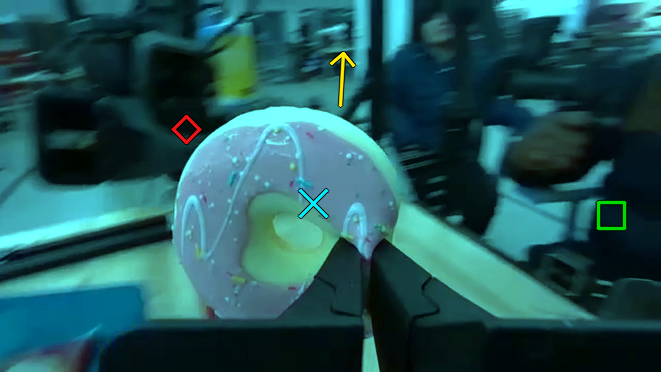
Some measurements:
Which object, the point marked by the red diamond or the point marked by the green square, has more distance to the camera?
point marked by the green square
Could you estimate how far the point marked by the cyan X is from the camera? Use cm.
9.8
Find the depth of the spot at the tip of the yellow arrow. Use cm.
454.0
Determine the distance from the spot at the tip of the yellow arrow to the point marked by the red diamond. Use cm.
463.9
